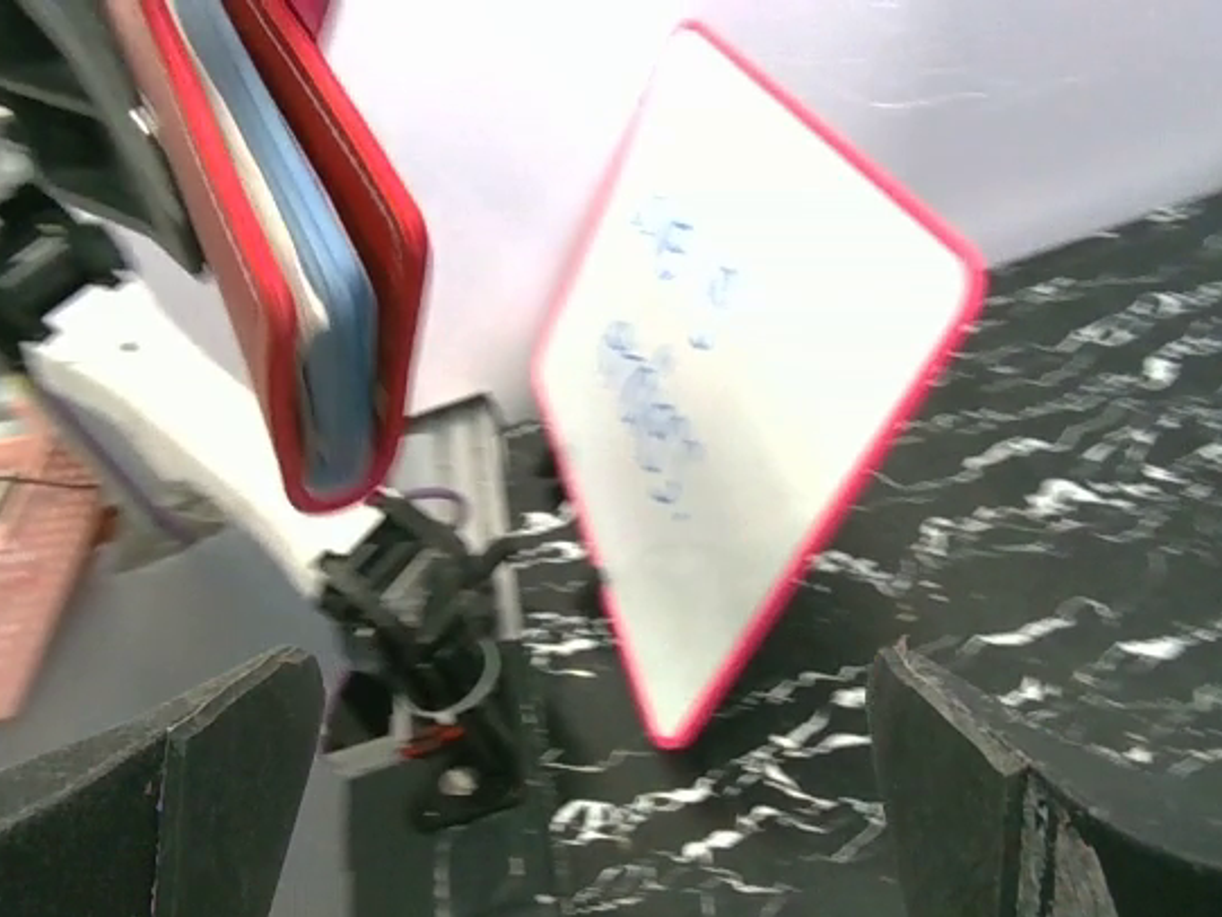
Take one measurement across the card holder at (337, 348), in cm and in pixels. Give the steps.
Real size ≈ 6.5 cm
Edge pixels: (250, 56), (362, 494)
Size in the image = sqrt((362 - 250)^2 + (494 - 56)^2) = 452 px
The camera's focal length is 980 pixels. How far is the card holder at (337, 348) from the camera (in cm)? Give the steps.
Distance from the camera = focal length * real size / size in the image = 980 * 6.5 / 452 = 14.1 cm
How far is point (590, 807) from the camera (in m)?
0.559
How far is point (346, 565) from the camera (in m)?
0.523
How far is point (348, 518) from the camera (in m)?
0.534
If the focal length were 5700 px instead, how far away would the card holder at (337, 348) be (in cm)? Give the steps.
Distance from the camera = focal length * real size / size in the image = 5700 * 6.5 / 452 = 82.0 cm
